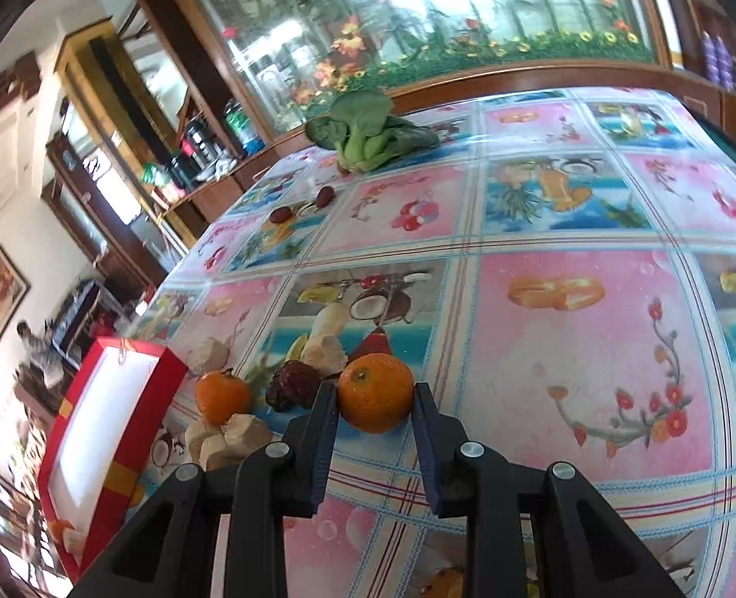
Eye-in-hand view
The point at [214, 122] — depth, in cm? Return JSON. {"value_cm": 123.8}
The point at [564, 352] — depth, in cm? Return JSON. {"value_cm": 11.5}
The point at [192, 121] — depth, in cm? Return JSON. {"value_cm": 137.3}
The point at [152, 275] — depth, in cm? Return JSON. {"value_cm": 297.8}
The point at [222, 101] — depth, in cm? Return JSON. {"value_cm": 121.7}
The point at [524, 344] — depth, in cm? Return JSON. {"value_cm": 12.7}
